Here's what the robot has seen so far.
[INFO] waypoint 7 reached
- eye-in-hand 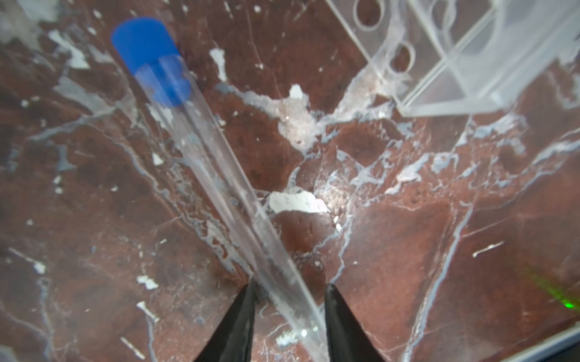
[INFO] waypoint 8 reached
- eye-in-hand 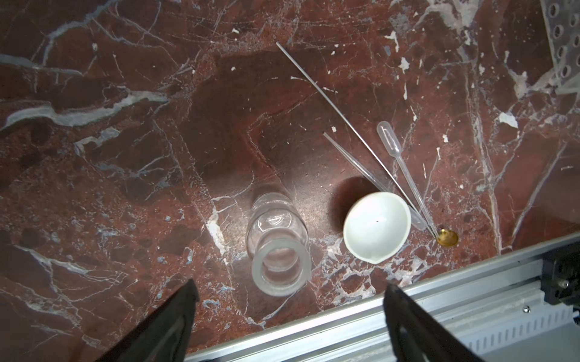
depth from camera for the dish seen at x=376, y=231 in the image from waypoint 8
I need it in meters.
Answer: approx. 0.206 m
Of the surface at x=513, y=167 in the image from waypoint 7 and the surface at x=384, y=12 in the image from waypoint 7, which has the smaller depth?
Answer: the surface at x=384, y=12 in the image from waypoint 7
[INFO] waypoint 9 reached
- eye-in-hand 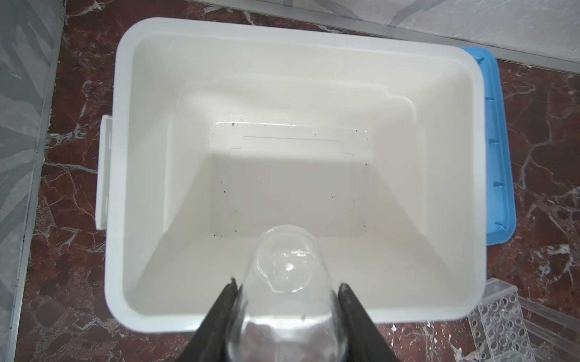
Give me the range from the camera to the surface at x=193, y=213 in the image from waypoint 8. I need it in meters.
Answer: approx. 0.183 m
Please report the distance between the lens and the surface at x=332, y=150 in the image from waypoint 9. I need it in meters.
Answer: approx. 0.353 m
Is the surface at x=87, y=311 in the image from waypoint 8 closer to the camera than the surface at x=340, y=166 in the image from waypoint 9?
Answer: yep
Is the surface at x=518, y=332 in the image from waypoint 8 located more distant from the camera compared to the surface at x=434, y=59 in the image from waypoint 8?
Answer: yep
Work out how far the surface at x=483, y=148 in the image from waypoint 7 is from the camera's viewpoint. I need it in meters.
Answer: approx. 0.093 m
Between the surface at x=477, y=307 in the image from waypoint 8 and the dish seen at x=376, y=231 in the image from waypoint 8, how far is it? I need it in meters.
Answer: approx. 0.184 m
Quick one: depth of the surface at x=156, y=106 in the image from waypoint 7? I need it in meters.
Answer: approx. 0.074 m
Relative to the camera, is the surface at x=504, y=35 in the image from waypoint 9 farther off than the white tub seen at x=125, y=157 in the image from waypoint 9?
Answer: yep
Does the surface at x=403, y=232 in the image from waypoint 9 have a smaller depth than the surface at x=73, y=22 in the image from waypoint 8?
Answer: nope
